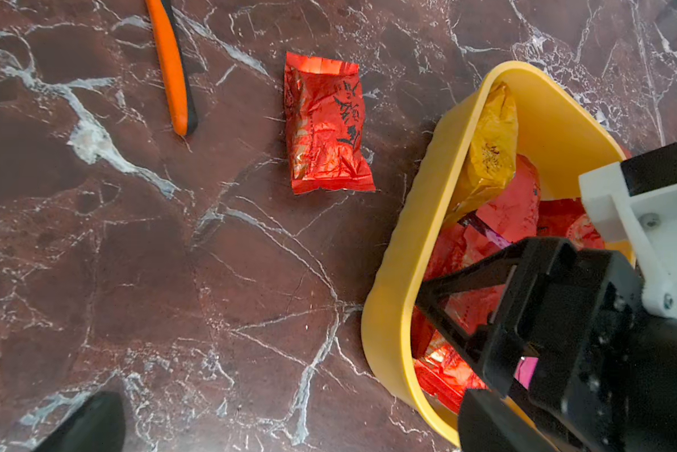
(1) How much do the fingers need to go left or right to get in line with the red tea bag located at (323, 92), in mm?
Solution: 22 mm right.
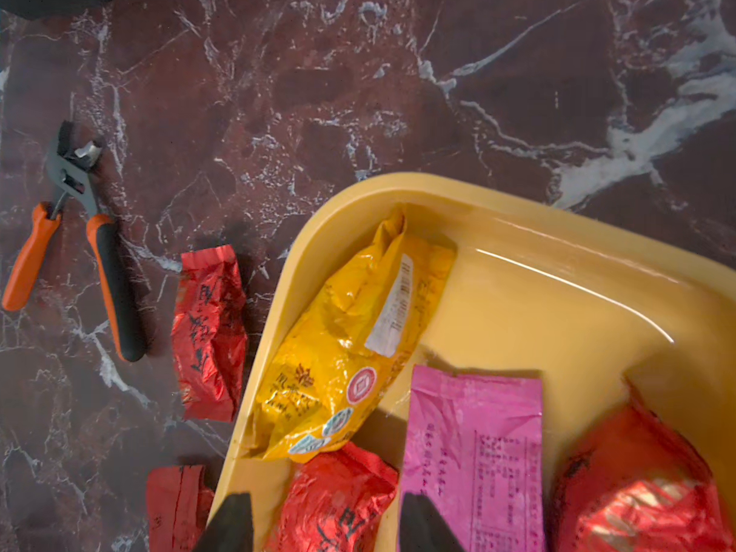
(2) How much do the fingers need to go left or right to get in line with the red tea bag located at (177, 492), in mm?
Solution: 99 mm left.
